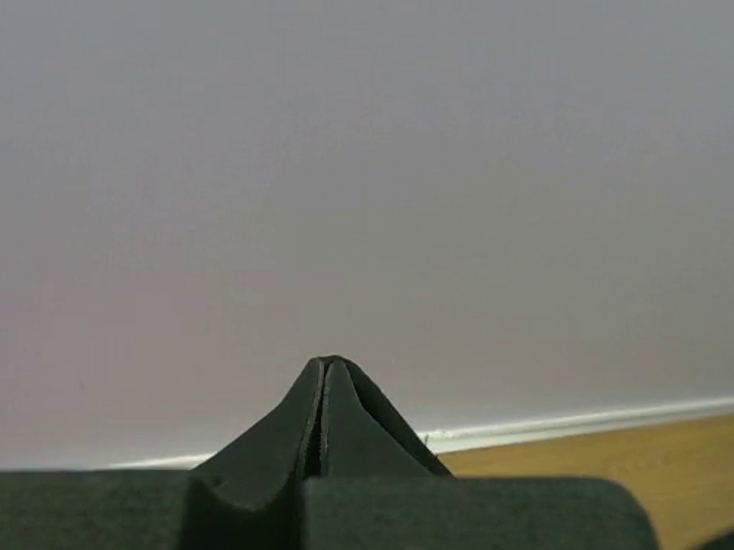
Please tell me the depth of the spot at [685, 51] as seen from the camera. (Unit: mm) Around 510 millimetres
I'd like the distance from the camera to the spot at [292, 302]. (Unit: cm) Around 57.8 centimetres
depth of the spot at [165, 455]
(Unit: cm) Around 66.9 centimetres
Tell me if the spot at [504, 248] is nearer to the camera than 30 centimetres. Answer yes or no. No
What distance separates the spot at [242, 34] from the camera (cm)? Around 42.8 centimetres
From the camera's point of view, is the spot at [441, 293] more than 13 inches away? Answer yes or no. Yes
